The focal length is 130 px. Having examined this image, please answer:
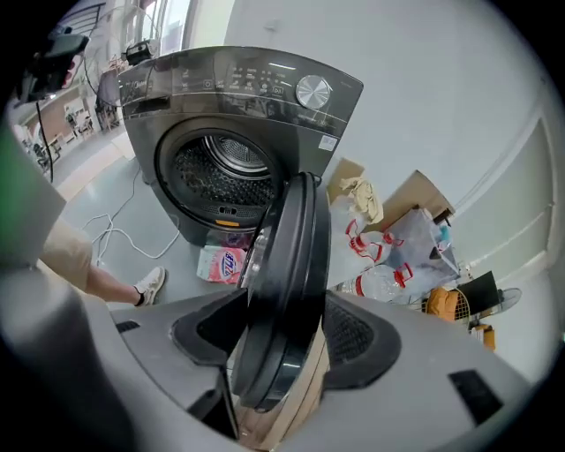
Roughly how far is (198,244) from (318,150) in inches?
31.39

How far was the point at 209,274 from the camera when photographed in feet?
2.04

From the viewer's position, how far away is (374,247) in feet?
1.77

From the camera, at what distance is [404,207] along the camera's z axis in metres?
0.92

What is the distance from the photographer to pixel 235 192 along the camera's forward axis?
0.56m

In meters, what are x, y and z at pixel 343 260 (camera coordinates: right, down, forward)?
(0.268, 0.168, 0.559)

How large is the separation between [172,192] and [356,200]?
33.91 inches

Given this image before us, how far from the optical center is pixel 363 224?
76.3 cm

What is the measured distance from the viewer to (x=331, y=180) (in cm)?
106.2

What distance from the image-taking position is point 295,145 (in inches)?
11.41

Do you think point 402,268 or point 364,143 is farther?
point 364,143

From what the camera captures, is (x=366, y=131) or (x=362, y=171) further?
(x=362, y=171)

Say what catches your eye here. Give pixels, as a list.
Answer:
- drum (221,172)

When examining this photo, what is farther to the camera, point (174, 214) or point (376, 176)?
point (376, 176)

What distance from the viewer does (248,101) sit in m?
0.20

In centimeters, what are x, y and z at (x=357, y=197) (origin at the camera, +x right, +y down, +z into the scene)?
(40.1, -14.4, 66.4)

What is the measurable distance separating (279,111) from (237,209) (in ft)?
1.37

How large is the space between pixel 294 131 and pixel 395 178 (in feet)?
3.41
